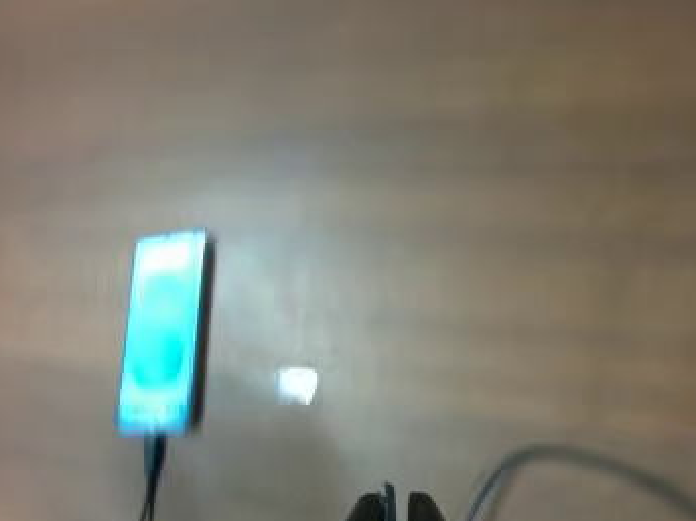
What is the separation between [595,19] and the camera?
422 mm

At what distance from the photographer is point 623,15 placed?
414 mm

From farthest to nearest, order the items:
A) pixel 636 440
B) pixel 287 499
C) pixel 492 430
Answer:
pixel 287 499 → pixel 492 430 → pixel 636 440

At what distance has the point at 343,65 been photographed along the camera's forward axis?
1.646ft

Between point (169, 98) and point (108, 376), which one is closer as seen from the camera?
point (108, 376)

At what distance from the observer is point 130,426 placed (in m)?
0.493

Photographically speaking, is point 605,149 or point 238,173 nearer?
point 605,149

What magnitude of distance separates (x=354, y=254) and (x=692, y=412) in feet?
0.756

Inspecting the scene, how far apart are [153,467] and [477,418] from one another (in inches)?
9.48

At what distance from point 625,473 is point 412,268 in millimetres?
177

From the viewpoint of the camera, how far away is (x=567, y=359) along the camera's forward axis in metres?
0.370

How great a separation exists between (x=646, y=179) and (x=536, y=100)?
9.0 centimetres

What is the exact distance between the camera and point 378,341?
42.6 cm

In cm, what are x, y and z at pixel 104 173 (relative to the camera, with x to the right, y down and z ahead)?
(-20.8, -7.5, 58.4)

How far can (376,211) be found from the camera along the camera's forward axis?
17.85 inches

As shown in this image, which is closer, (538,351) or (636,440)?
(636,440)

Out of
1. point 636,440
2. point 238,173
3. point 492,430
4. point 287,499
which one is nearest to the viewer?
point 636,440

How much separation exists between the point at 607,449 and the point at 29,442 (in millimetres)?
437

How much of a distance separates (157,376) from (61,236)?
177mm

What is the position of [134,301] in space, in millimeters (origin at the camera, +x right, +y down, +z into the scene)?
(-163, 32, 521)

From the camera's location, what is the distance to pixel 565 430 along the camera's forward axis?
1.178ft

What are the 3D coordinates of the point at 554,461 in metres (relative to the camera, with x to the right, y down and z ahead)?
(0.116, 0.113, 0.357)

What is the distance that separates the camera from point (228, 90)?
54.8 cm
